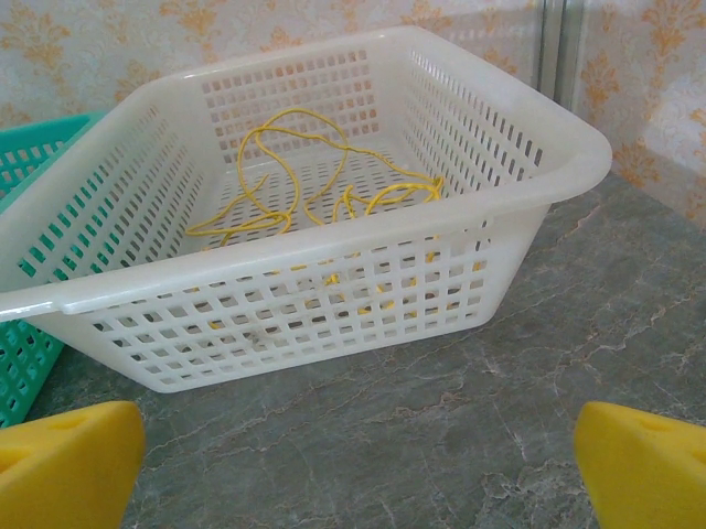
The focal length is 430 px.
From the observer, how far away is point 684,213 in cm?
35.9

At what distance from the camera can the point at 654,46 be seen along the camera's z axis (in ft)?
1.150

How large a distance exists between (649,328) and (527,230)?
10.2 cm

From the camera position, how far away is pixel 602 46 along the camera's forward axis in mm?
406

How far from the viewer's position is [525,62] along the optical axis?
473mm

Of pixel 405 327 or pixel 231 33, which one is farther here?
pixel 231 33

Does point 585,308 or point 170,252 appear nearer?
point 585,308

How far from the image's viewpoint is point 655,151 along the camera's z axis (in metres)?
0.374

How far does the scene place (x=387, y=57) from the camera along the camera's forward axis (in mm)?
414

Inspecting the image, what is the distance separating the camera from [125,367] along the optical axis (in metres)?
0.200

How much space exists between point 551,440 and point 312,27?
0.406m

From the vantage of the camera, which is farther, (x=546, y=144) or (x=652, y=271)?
(x=652, y=271)

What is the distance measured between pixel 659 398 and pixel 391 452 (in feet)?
0.397

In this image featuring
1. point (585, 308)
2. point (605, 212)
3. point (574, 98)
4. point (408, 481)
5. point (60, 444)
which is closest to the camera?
point (60, 444)

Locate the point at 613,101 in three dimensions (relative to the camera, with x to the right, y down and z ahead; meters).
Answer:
(0.246, -0.153, 0.410)

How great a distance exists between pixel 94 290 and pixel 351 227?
86 mm

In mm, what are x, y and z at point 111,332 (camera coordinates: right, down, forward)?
(-98, 28, 171)

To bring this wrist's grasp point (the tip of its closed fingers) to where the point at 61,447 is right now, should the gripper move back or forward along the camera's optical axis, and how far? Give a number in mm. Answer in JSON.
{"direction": "back", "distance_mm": 23}

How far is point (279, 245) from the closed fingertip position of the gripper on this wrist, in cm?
6.8

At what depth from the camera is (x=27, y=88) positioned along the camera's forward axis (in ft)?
1.327

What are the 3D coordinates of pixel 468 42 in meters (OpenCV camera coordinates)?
(0.117, -0.231, 0.451)

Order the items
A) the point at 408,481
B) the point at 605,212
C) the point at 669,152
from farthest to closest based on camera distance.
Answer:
1. the point at 669,152
2. the point at 605,212
3. the point at 408,481

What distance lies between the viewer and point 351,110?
0.437m

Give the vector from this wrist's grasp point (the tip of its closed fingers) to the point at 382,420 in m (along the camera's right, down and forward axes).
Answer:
(0.011, 0.040, 0.109)

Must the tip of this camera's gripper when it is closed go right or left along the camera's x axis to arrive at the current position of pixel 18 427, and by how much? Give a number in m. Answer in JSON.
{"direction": "left", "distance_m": 0.062}

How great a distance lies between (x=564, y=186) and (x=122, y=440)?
143mm

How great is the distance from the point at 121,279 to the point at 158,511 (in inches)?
4.44
